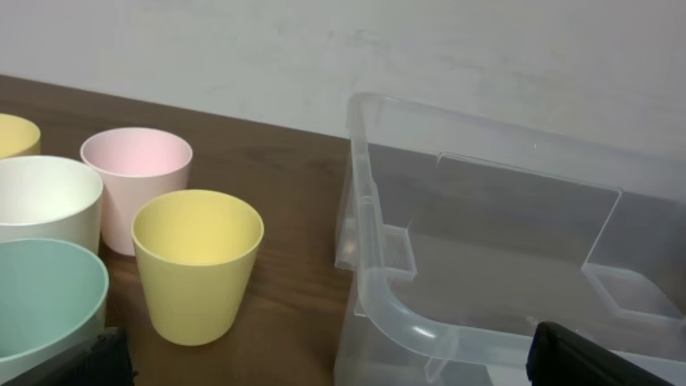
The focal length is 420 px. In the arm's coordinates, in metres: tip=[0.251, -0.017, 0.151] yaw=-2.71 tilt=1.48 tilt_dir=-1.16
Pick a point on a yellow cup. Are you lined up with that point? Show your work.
Yellow cup: at (198, 230)
Where the gripper would land if it went straight down: below the image
Error right in the image ≈ -0.064 m
Error up in the image ≈ 0.175 m
Image right, in the arm's axes = (cos(yaw), sin(yaw)) = (cos(-2.71), sin(-2.71)) = (-0.908, -0.418)
Image up, in the arm's axes = (-sin(yaw), cos(yaw)) = (0.418, -0.908)
Move = error right × image right + error up × image up = -0.064 × (-0.908, -0.418) + 0.175 × (0.418, -0.908) = (0.131, -0.132) m
Goal = tip + move = (0.251, -0.017) + (0.131, -0.132) = (0.382, -0.149) m
Length of the move = √(0.131² + (-0.132)²) = 0.186 m
Lined up (within 0.02 m)? 0.186 ≥ 0.02, so no
